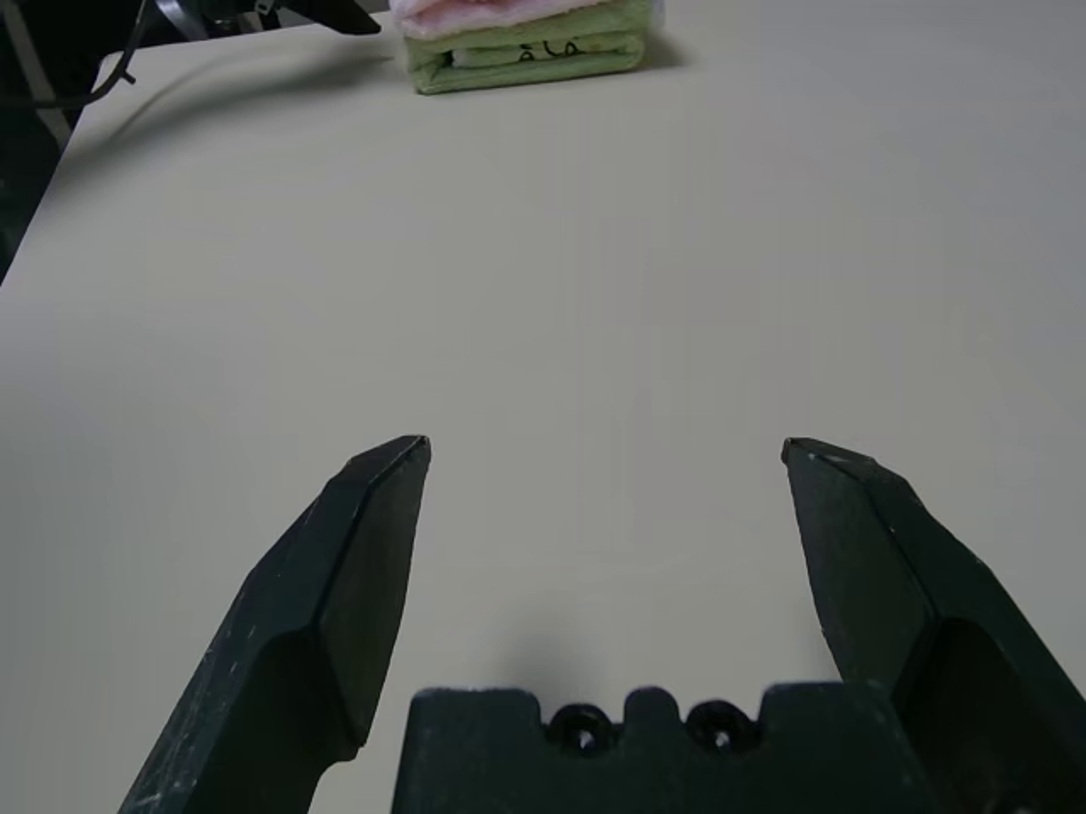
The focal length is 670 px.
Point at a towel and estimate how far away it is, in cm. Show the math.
Pixel: (589, 41)
Edge pixels: (408, 64), (645, 31)
Apparent size = √((645 - 408)² + (64 - 31)²) = 239 px
Actual size ≈ 16.5 cm
Depth = focal length · actual size / apparent size = 670 · 16.5 / 239 = 46.3 cm
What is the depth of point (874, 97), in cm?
41.8
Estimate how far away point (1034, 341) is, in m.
0.235
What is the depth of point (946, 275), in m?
0.267
